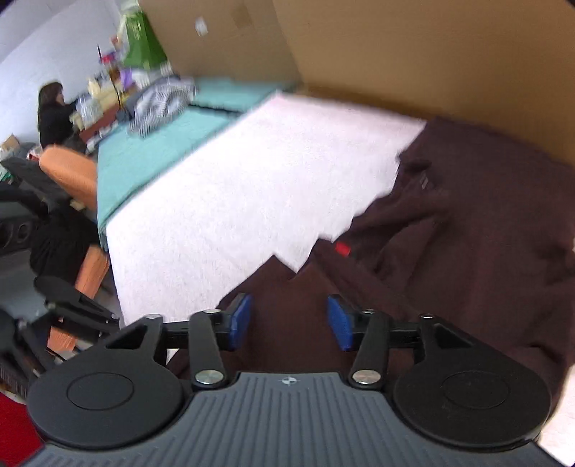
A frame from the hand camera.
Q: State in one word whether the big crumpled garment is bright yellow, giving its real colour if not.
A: Brown
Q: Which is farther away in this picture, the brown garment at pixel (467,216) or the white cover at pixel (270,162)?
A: The white cover.
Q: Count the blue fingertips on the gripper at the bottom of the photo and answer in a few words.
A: Two blue fingertips
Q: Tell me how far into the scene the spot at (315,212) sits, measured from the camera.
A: 0.256 m.
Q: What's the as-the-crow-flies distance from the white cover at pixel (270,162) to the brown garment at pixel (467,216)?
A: 0.248 m.
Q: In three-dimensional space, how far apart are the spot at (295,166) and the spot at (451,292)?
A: 0.231 m.
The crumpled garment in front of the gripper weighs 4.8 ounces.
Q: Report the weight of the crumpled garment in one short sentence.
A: The garment weighs 4.8 ounces.
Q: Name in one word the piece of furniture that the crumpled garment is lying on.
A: Table
